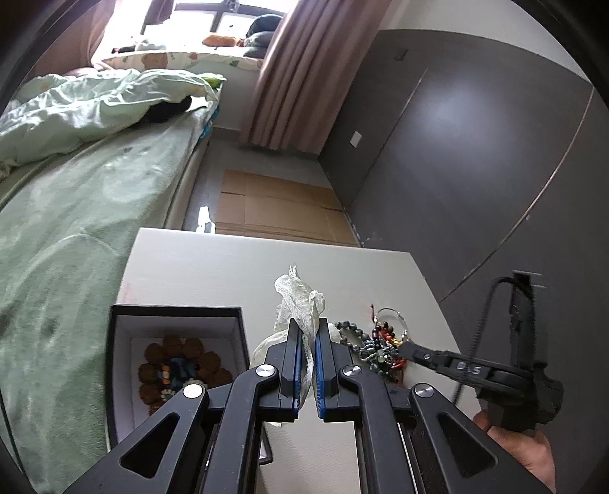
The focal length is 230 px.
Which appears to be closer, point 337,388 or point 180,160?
point 337,388

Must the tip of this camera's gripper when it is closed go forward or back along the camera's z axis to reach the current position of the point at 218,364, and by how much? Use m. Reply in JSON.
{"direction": "forward", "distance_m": 0.034}

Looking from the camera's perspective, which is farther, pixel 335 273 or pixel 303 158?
pixel 303 158

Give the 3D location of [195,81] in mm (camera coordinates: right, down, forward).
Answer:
(-328, -542, 478)

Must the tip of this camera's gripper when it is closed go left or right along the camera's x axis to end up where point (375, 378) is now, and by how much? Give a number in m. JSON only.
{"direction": "right", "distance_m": 0.025}

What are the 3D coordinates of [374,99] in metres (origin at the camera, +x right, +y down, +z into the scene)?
(0.374, -0.906, 1.016)

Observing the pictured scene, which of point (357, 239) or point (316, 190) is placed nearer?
point (357, 239)

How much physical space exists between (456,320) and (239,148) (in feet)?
5.11

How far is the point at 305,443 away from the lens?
0.516ft

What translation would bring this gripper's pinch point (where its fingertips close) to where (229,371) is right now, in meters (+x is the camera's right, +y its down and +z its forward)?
(-0.062, 0.052, 0.038)

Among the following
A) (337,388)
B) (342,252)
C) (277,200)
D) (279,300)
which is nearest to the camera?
(337,388)

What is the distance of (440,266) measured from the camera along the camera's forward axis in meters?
0.69

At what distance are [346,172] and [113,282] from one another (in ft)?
4.27

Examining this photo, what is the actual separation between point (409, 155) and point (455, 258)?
0.47 m

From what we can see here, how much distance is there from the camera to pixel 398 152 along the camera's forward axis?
2.894 feet

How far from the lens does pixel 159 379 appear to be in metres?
0.14

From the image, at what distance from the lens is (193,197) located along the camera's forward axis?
0.95 m

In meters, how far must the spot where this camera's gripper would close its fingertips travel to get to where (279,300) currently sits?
0.12

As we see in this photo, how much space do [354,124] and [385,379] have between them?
139.3cm

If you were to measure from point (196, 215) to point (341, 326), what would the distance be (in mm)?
853

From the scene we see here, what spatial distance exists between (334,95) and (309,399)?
161.3cm

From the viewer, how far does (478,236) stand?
55.4 cm

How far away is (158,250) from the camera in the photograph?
0.23m

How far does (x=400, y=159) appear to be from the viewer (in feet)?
2.87

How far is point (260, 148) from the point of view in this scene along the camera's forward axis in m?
1.50

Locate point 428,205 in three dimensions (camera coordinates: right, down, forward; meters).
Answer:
(0.437, -0.212, 0.741)

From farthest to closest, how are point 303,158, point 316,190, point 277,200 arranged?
1. point 303,158
2. point 316,190
3. point 277,200
